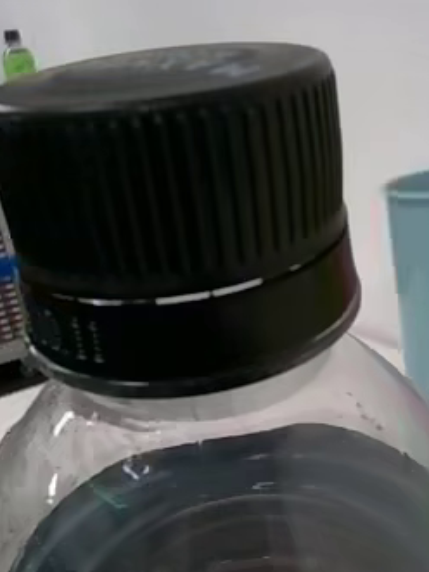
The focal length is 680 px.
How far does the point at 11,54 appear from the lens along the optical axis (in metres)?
1.419

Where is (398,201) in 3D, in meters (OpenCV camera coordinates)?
(0.122, -0.055, 0.452)

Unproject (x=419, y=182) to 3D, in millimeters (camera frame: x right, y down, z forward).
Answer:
(159, -80, 529)

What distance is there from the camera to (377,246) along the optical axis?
2.552 ft

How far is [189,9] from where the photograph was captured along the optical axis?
1.057 metres

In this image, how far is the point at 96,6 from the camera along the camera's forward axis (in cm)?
142.1

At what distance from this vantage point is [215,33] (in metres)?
1.001

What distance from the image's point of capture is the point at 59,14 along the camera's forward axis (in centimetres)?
167.4

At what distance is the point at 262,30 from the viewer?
0.889m

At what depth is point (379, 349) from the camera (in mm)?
797

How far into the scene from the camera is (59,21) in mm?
1688

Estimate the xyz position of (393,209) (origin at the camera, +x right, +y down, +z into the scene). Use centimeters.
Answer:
(12.2, -5.1, 46.4)
